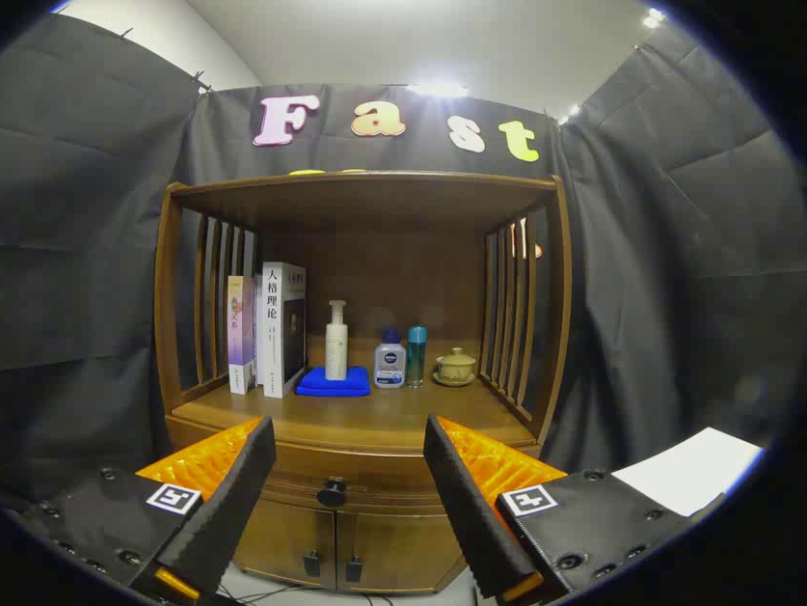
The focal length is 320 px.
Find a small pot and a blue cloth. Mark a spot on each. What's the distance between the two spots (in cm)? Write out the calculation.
Small pot: pixel (455, 364), depth ≈ 58.2 cm
Blue cloth: pixel (314, 386), depth ≈ 54.9 cm
Difference across the image ≈ 27.1 cm
Depth difference = 58.2 − 54.9 = 3.3 cm
Distance = √(difference across the image² + depth difference²) = √(27.1² + 3.3²) = 27.3 cm
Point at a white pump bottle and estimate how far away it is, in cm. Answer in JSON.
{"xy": [336, 330], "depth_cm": 61.4}
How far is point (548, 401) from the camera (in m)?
0.34
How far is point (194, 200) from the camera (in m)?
0.44
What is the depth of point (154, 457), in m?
0.81
